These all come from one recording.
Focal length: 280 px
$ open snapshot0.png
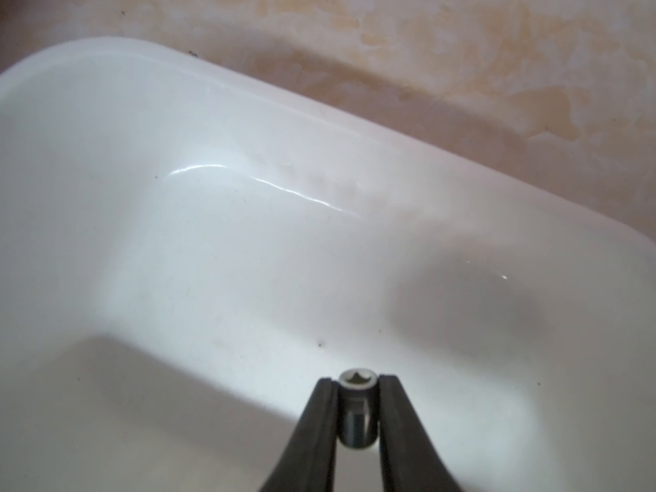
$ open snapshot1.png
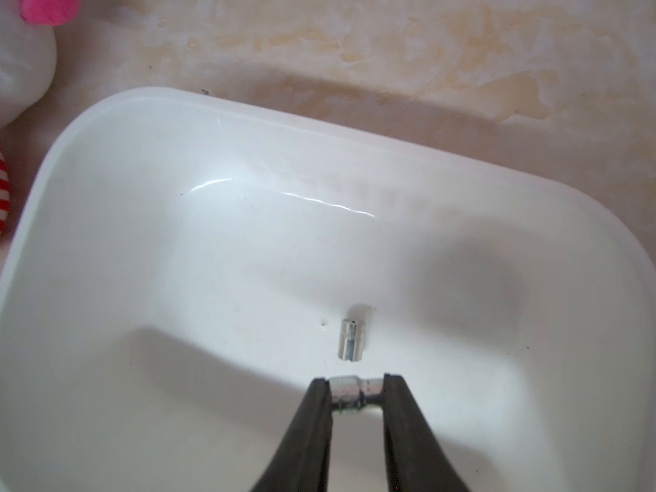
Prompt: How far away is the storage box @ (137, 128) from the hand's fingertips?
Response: 6.0 inches

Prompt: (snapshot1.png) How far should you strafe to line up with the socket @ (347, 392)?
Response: 0.1 inches left

